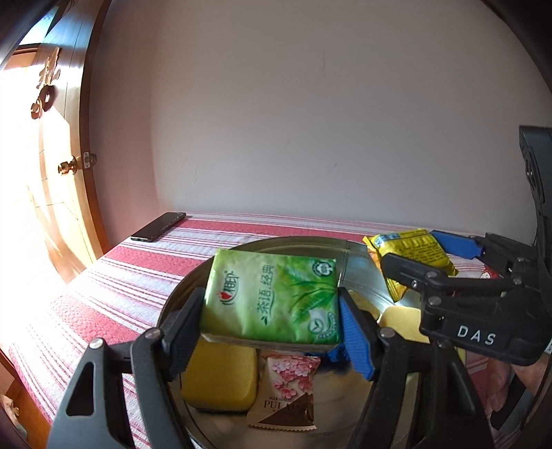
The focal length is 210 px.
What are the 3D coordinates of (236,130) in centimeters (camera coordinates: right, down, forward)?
(-8.1, -26.1, 47.1)

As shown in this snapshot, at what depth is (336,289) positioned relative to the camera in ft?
0.348

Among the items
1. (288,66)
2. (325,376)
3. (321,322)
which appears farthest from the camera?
(288,66)

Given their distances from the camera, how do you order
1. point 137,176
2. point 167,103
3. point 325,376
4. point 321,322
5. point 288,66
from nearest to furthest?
point 321,322 → point 325,376 → point 288,66 → point 167,103 → point 137,176

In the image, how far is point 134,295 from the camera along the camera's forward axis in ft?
0.812

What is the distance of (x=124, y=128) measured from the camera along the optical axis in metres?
0.505

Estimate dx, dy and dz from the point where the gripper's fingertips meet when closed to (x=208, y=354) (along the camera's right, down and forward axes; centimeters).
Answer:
(-4.9, 6.1, 1.5)

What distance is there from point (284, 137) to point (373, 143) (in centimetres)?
21.7

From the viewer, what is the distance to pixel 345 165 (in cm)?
45.9

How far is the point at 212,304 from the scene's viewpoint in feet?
0.326

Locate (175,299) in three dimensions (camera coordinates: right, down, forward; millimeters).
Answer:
(-83, 55, 166)

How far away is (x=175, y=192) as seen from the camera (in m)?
0.573

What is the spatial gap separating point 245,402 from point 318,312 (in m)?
0.091

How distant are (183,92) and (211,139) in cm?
17.3

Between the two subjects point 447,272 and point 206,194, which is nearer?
point 447,272

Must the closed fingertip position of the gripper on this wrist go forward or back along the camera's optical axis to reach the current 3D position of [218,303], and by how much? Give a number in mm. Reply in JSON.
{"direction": "back", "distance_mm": 31}

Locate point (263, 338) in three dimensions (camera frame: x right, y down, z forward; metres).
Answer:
(-0.003, 0.048, 0.091)

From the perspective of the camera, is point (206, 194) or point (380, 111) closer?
point (380, 111)

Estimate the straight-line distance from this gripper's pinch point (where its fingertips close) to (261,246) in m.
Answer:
0.133

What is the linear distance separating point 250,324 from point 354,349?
49 mm

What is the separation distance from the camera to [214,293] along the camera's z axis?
0.103 meters

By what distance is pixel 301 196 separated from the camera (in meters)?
0.514

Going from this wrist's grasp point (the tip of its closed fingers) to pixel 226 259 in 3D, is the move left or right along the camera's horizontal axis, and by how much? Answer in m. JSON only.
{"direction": "left", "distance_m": 0.024}

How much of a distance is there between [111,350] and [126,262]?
0.333m

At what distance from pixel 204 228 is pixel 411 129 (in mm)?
556

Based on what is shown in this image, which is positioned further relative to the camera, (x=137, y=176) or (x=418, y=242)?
(x=137, y=176)

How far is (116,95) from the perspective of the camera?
454mm
